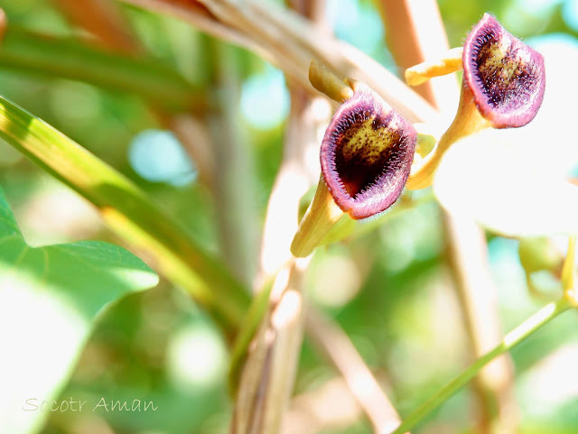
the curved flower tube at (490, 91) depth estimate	0.116 metres
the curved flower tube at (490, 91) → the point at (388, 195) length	0.020 metres
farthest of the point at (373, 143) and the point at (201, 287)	The point at (201, 287)
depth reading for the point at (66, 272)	0.108 metres
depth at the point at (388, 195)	0.111 metres
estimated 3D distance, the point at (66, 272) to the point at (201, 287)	0.054 metres
